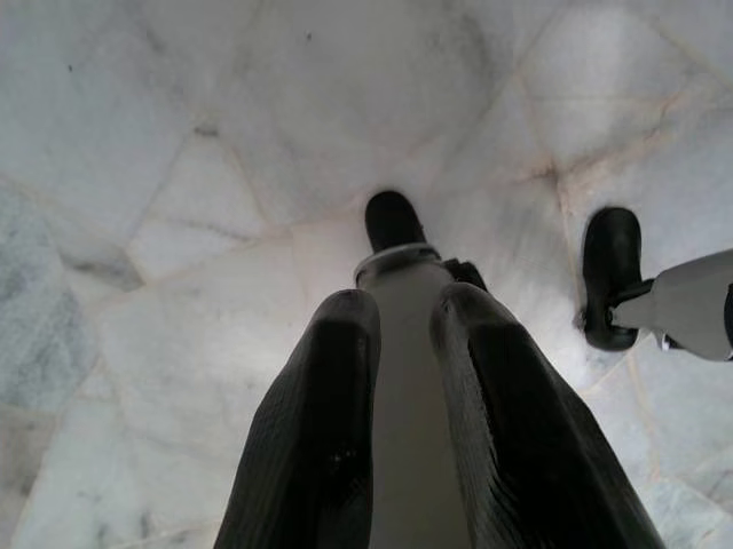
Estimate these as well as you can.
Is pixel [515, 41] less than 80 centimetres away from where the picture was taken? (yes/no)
yes
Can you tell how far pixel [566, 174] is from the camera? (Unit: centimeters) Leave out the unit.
60.9
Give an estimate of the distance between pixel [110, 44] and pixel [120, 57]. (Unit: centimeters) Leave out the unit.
2.0
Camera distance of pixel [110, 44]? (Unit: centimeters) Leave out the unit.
58.7
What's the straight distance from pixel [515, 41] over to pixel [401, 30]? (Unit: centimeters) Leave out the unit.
14.4
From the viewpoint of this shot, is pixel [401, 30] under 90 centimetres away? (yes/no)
yes
